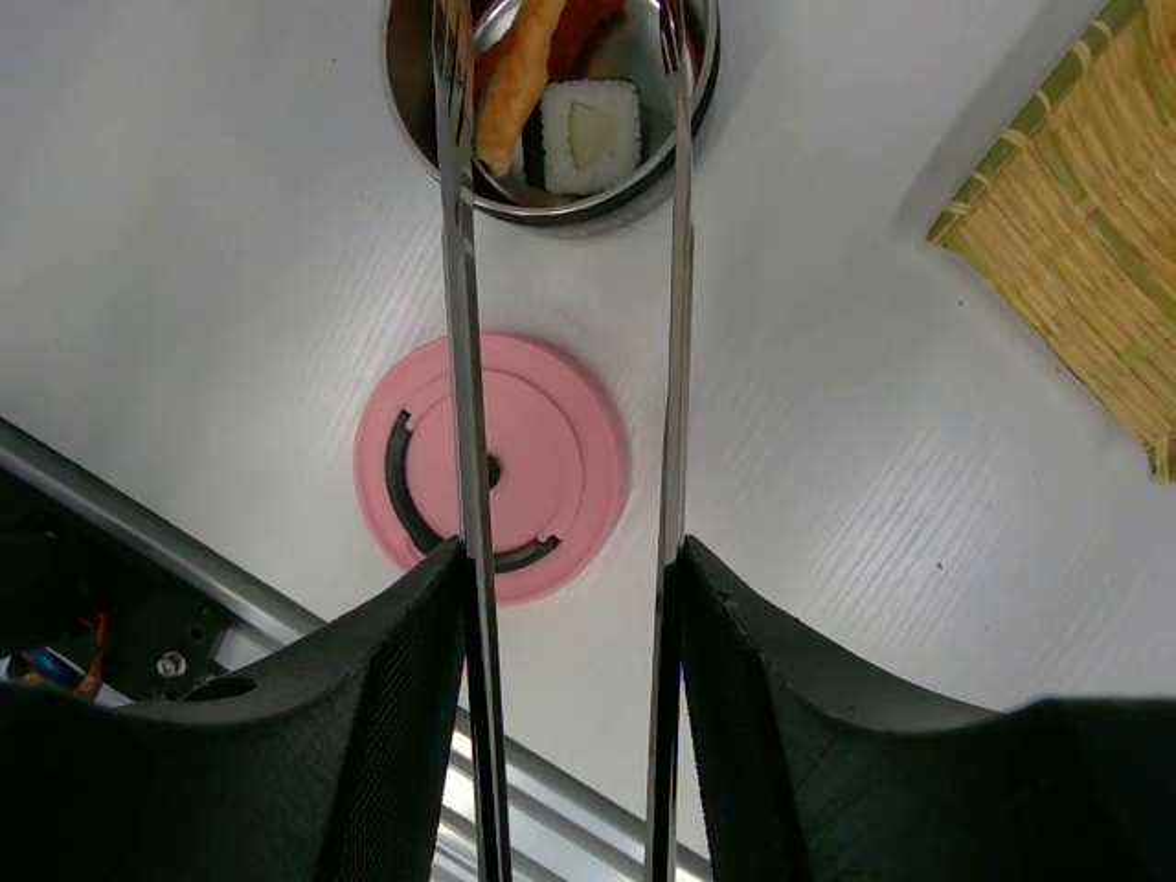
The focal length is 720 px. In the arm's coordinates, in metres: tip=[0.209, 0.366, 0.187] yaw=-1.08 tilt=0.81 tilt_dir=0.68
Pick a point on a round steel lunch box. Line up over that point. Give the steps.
Round steel lunch box: at (554, 212)
Where the gripper would land: (648, 461)
Gap right in the picture ≈ -0.027 m
Gap up in the picture ≈ 0.093 m
Picture right, in the arm's axes = (cos(yaw), sin(yaw)) = (cos(-1.08), sin(-1.08)) = (0.471, -0.882)
Picture up, in the arm's axes = (-sin(yaw), cos(yaw)) = (0.882, 0.471)
Move = gap right · picture right + gap up · picture up = -0.027 · (0.471, -0.882) + 0.093 · (0.882, 0.471) = (0.069, 0.068) m
New position = tip + move = (0.209, 0.366) + (0.069, 0.068) = (0.278, 0.434) m
Distance to move = √(0.069² + 0.068²) = 0.097 m
Lined up before the move (within 0.02 m)? 0.097 ≥ 0.02, so no
